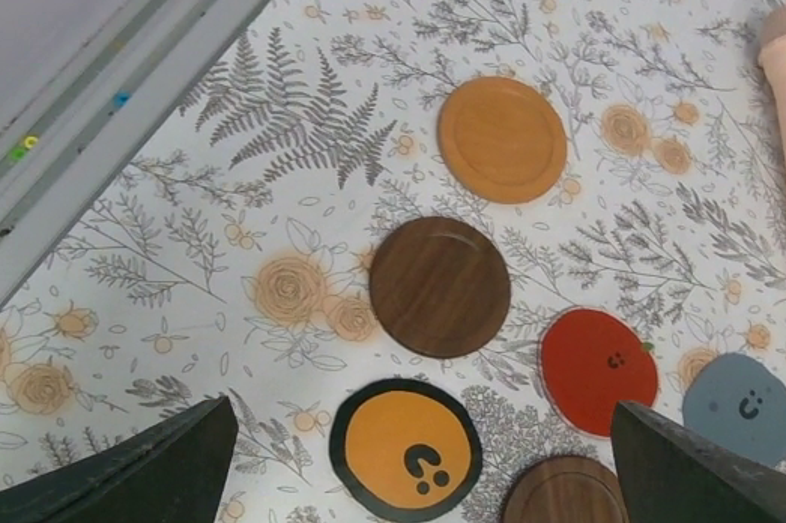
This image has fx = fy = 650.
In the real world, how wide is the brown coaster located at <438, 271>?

Maybe 8.9 cm.

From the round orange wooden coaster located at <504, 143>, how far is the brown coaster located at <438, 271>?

My estimate is 10.4 cm.

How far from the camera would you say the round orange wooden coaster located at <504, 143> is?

About 43.2 cm from the camera.

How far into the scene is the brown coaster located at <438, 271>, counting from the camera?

Somewhere near 40.1 cm.

